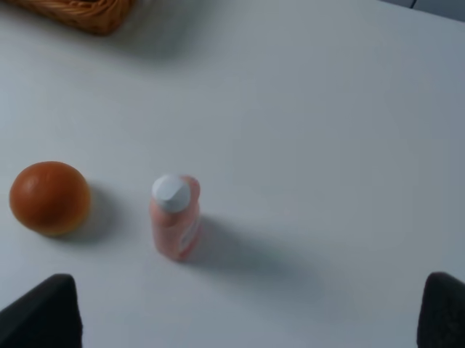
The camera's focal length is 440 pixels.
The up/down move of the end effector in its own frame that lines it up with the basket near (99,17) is 5.2 cm up.
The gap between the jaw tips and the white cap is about 19.1 cm.
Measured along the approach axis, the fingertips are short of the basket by 39.3 cm.
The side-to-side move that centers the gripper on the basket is 14.1 cm left.
